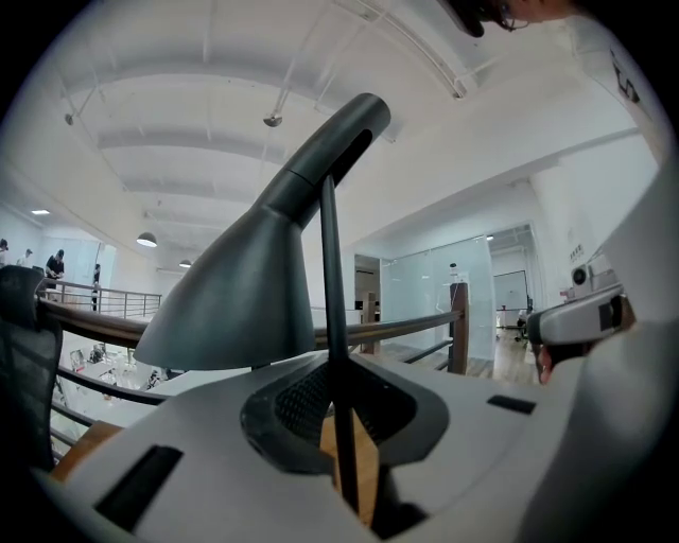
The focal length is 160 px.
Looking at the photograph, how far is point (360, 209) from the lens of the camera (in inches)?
108.05

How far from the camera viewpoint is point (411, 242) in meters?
3.464

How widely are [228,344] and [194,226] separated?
6.418 meters

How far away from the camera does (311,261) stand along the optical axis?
15.710 feet

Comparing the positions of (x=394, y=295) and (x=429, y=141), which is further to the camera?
(x=394, y=295)

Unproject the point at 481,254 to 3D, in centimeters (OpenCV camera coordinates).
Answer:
(279.6, -37.1, 254.1)

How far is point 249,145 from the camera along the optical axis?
2.354 m

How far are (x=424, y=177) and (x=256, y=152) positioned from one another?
297.2 centimetres

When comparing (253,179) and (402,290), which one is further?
(402,290)

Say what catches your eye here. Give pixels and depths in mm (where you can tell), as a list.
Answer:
- thin dark stem (331, 285)
- grey cone shade (239, 285): 86 mm

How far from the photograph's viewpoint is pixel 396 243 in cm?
362.9

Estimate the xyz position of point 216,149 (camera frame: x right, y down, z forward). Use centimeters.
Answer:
(-225.9, -229.7, 208.6)

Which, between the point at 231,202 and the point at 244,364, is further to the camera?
the point at 231,202

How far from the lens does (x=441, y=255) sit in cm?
328.5

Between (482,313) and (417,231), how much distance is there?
6.768ft

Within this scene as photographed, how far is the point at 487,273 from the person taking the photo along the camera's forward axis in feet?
7.902

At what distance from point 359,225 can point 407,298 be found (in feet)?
7.929

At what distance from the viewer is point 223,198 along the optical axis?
3.386m
